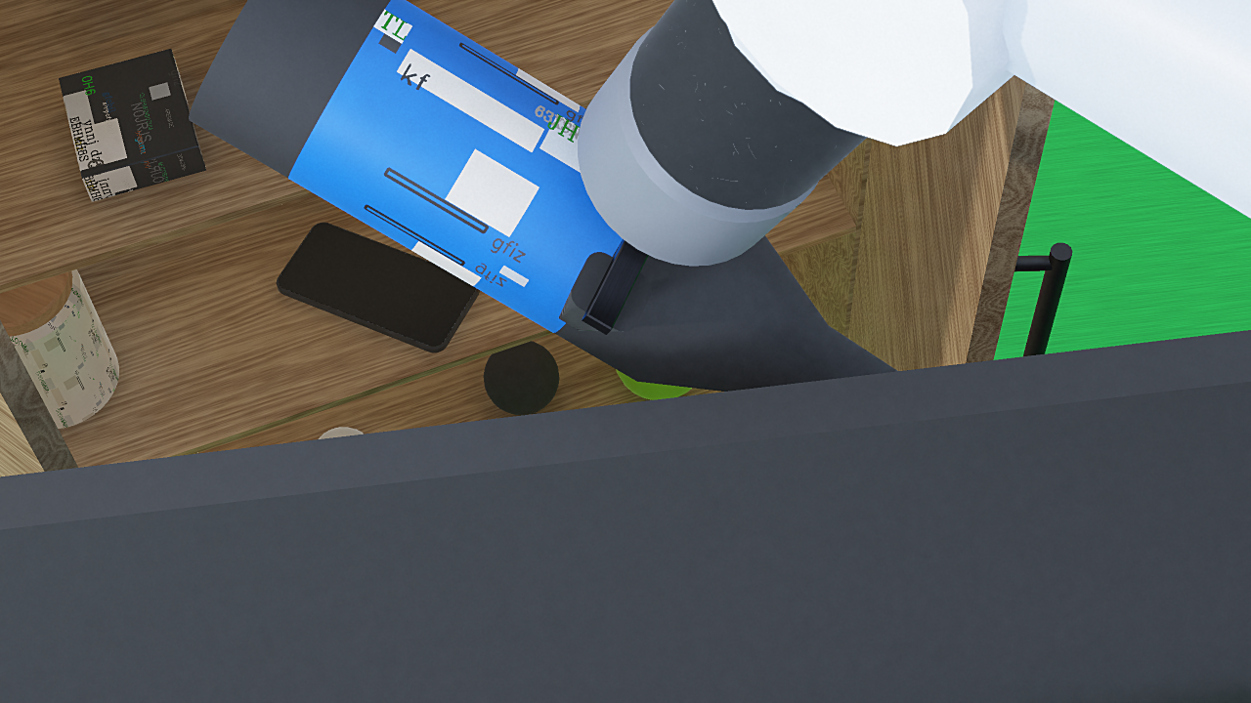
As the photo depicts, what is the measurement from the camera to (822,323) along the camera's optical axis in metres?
0.73

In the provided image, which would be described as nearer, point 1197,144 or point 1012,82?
point 1197,144

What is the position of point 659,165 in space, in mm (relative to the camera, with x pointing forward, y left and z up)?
(606, -10, 57)

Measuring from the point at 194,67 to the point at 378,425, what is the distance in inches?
19.83

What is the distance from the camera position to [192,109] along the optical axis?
0.69m

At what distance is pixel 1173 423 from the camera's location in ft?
2.23

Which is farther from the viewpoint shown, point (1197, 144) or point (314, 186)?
point (314, 186)

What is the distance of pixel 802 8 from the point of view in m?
0.48

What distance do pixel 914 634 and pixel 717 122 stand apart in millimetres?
310

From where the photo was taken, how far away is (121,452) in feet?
4.80

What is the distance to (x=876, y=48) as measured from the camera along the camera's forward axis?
0.47 metres

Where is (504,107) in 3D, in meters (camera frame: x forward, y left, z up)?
(0.684, 0.042, 0.084)

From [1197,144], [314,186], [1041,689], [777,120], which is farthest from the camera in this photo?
[1041,689]

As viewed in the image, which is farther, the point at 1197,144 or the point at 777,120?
the point at 777,120

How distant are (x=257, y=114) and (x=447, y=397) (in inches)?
43.58

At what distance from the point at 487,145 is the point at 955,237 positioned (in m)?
0.43

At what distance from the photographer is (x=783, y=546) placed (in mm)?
722

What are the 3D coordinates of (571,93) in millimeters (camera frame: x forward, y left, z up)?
(1313, 36, 171)

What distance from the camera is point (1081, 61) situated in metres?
0.43

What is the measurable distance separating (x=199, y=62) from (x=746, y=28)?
0.89 m

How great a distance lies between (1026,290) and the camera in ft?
6.00

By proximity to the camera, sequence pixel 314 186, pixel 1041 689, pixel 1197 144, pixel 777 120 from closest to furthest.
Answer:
pixel 1197 144, pixel 777 120, pixel 314 186, pixel 1041 689

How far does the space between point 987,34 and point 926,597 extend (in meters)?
0.37
